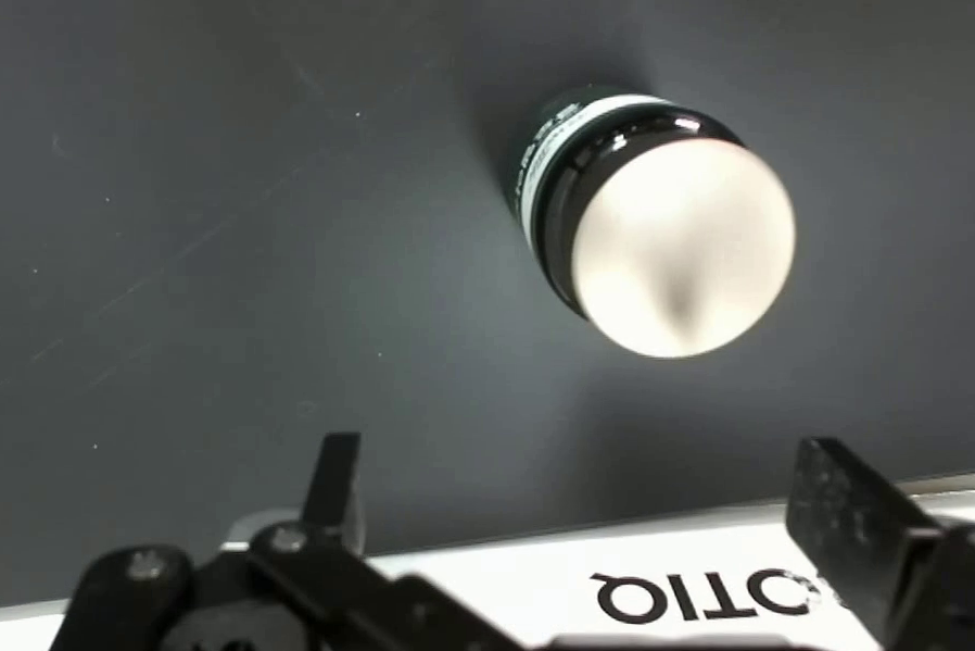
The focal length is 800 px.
the pale round cap width across - 5 cm.
depth of the pale round cap - 19 cm.
